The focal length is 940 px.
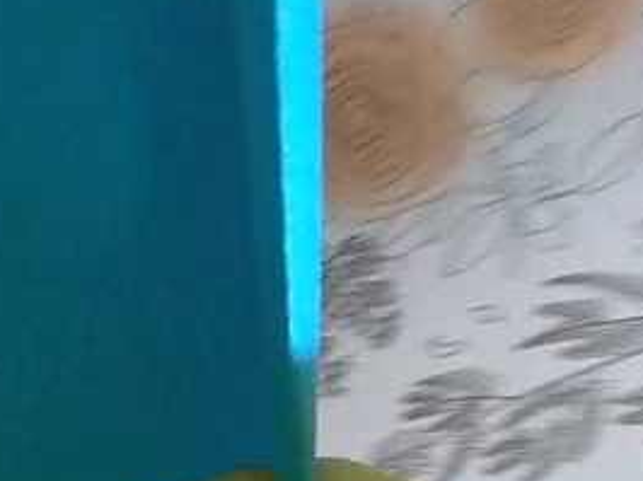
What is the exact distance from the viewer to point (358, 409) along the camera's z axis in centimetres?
19.6

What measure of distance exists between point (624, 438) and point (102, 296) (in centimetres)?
10.6

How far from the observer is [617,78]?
0.180 meters

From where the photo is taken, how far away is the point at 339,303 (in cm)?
19.5

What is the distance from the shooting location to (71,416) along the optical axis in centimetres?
13.8

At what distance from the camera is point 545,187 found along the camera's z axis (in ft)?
0.605

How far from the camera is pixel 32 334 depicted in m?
0.136

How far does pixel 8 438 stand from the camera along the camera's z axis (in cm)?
13.9

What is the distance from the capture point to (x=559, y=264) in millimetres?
185

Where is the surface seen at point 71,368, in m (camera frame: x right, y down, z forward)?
(-0.036, 0.018, 0.136)

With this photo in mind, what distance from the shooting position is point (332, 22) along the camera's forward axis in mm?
192

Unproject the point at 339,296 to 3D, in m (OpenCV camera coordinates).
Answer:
(0.004, 0.011, 0.195)

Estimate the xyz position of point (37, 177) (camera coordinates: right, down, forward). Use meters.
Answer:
(-0.040, -0.009, 0.132)
